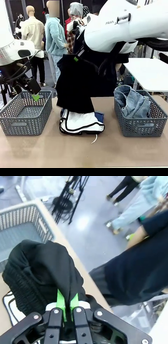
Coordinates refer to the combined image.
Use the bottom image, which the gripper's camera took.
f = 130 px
depth from camera for the person at pixel (144, 263)
Options: 30 centimeters | 57 centimeters
57 centimeters

Estimate the real-world distance between the point at (123, 332) and the person at pixel (144, 263).
Options: 56 centimeters | 226 centimeters | 454 centimeters | 113 centimeters
56 centimeters

In this photo, does the point at (139, 198) lie less than 340 centimeters from the point the shot was taken from?
Options: Yes | No
Yes

Tell me the distance from the camera to the point at (75, 207).
Options: 46 centimeters | 294 centimeters | 159 centimeters | 86 centimeters
159 centimeters

What's the camera's distance to the point at (165, 237)?
Options: 47 centimeters | 17 centimeters | 33 centimeters | 24 centimeters
47 centimeters

What is the distance between the camera and the point at (22, 188)?
Options: 165 centimeters | 255 centimeters | 392 centimeters
165 centimeters

